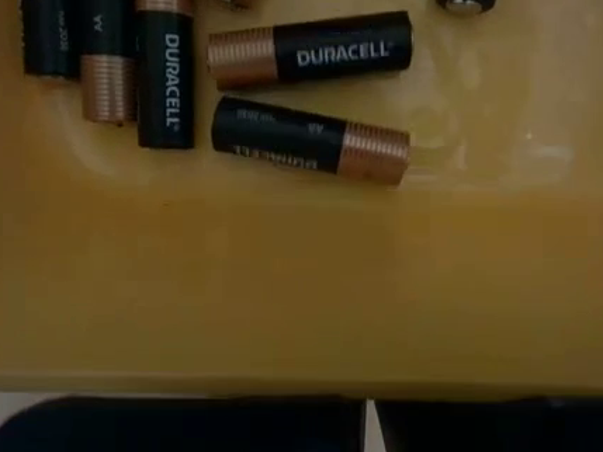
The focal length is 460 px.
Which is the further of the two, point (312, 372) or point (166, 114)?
point (166, 114)

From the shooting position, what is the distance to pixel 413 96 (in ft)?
0.39

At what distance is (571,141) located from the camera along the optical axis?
0.12 metres

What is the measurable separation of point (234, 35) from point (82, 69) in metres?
0.04

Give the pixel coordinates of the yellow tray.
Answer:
[318, 289]

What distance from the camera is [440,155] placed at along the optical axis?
124 millimetres

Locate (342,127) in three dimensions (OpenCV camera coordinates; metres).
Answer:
(0.010, -0.024, 0.112)

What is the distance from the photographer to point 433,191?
12.5cm

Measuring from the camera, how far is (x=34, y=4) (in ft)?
0.35

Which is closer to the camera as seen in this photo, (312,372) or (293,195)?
(312,372)

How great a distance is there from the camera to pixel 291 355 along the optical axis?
0.07 meters

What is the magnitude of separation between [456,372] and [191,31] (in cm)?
9.6

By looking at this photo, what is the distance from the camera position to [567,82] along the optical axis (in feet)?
0.39

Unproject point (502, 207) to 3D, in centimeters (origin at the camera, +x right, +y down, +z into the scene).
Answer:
(5.6, -0.5, 12.5)

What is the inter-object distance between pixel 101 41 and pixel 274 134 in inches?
1.78

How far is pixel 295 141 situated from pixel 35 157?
65mm

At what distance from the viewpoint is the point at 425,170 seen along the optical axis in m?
0.12
